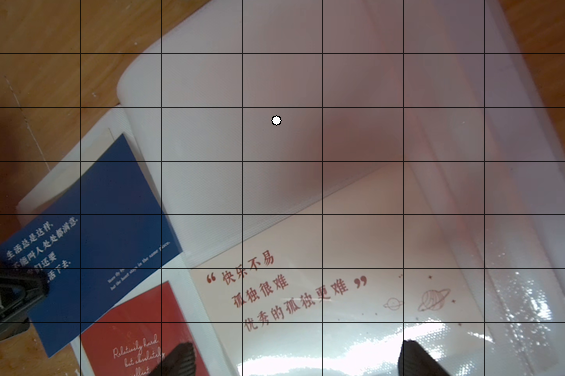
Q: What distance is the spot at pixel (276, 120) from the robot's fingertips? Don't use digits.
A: five inches
